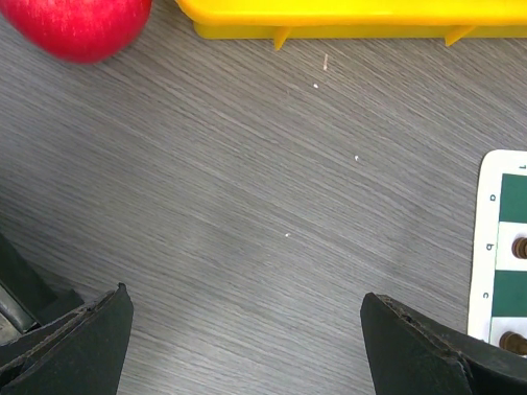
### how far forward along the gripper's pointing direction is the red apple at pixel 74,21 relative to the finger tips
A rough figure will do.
0.12 metres

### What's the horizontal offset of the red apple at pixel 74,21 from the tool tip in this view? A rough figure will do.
Left by 0.08 metres

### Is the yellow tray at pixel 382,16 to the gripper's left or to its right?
Right

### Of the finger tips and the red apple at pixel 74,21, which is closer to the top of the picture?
The red apple at pixel 74,21

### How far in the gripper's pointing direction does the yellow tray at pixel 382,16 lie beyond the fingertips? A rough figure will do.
0.15 metres

